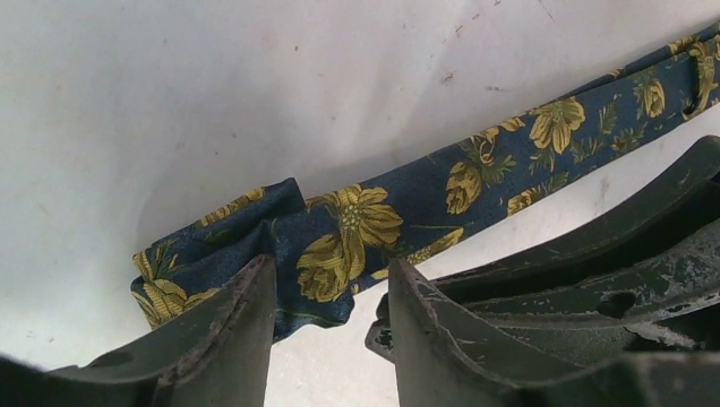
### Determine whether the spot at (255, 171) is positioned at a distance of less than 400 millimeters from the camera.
yep

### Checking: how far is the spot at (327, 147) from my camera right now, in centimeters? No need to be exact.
18 centimeters

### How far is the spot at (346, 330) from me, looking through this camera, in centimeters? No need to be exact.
20 centimeters

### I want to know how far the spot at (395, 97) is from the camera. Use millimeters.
197 millimeters

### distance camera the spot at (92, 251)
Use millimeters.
140 millimeters

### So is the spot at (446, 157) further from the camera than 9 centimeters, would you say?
yep

